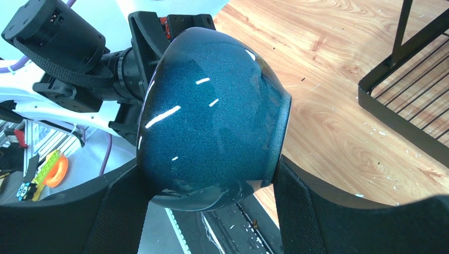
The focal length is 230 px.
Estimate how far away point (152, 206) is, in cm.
47.8
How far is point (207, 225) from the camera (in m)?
0.404
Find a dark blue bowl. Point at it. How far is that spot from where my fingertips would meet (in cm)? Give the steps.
Where the fingertips would meet: pixel (213, 155), depth ≈ 14.9 cm
Dark blue bowl: pixel (215, 110), depth ≈ 10.5 cm
Forward = object depth - fingertip depth = 10.5 - 14.9 = -4.4 cm
Right of the fingertips ≈ 0.3 cm
Down from the fingertips ≈ -2.6 cm
Distance = √(forward² + right² + down²) = √((-4.4)² + 0.3² + (-2.6)²) = 5.1 cm
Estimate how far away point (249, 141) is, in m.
0.111
